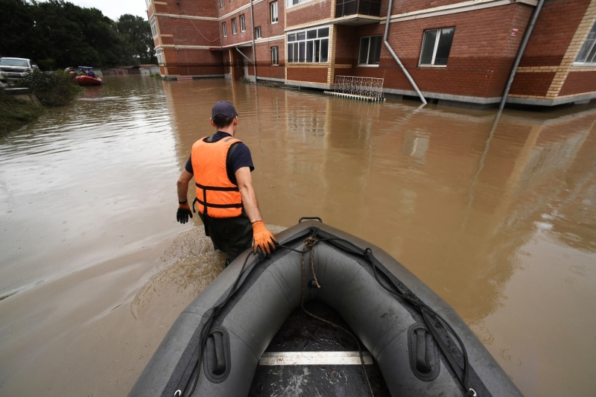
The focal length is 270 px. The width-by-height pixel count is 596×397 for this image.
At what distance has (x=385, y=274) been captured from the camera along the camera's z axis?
176cm

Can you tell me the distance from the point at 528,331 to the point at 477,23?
11106mm

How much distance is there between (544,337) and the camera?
2.06 meters

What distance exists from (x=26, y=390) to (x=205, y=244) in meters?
1.73

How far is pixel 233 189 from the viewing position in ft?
7.17

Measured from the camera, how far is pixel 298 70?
55.6 feet

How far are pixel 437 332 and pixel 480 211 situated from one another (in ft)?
9.64

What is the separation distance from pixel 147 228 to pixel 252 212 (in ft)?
7.07

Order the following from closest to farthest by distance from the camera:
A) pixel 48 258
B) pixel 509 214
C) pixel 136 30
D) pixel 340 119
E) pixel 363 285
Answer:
pixel 363 285
pixel 48 258
pixel 509 214
pixel 340 119
pixel 136 30

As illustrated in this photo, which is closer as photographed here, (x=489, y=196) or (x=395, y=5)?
(x=489, y=196)

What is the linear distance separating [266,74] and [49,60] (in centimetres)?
3295

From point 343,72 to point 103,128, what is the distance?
11.6 meters

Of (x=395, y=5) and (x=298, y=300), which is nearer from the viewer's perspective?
(x=298, y=300)

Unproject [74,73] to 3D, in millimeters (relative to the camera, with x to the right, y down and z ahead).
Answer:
(-21256, -11923, 25859)

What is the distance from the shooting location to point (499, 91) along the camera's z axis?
397 inches

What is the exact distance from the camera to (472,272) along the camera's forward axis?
2686 millimetres

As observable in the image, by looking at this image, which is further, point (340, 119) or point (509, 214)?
point (340, 119)

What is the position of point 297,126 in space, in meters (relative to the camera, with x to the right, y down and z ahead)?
(-0.01, -2.13, 8.09)

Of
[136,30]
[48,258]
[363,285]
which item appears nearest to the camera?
[363,285]

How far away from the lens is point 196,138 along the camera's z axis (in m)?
7.11

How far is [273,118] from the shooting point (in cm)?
921

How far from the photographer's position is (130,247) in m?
3.11

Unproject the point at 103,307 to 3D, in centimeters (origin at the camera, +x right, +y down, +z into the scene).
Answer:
(-169, 95, 235)
